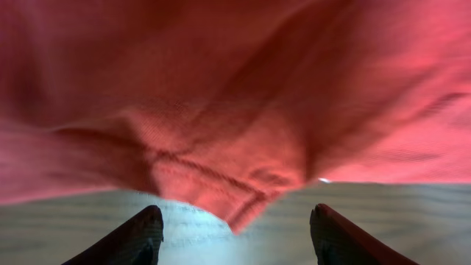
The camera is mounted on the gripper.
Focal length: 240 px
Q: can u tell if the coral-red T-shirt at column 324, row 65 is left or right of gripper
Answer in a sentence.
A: The lateral correction needed for the coral-red T-shirt is to the right.
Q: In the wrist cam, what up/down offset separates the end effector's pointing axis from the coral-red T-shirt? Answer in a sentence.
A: In gripper coordinates, the vertical delta from the gripper's pointing axis to the coral-red T-shirt is 0.055 metres up.
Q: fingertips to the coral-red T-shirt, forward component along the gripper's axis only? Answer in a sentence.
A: In the gripper's forward direction, the gap from the tips to the coral-red T-shirt measures 0.023 metres.
